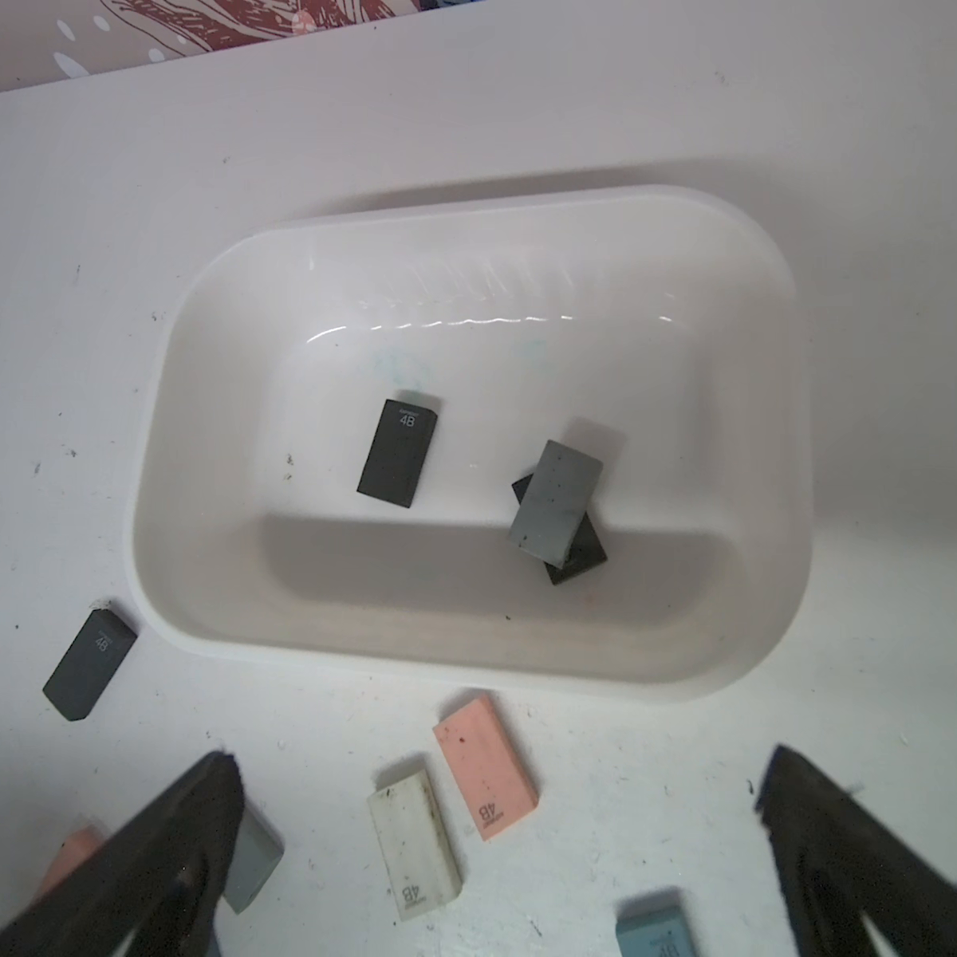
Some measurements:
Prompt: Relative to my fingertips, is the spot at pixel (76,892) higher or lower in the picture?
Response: The spot at pixel (76,892) is lower in the picture.

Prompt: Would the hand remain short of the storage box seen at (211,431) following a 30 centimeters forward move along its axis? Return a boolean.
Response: False

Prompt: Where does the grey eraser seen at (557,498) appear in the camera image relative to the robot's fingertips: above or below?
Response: The grey eraser seen at (557,498) appears above the robot's fingertips in the camera image.

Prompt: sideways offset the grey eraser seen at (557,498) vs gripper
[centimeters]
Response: It's 2.2 centimeters to the right.

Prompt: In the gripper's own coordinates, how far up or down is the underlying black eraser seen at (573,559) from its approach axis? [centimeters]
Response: You'd move 4.2 centimeters down.

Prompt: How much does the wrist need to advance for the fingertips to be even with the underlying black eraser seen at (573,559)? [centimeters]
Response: 12.3 centimeters along the approach axis.

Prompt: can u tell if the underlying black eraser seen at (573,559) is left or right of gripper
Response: My answer: right.

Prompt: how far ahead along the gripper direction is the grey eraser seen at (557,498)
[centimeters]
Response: 13.0 centimeters or so.

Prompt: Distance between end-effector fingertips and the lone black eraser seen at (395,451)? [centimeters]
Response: It measures 17.3 centimeters.

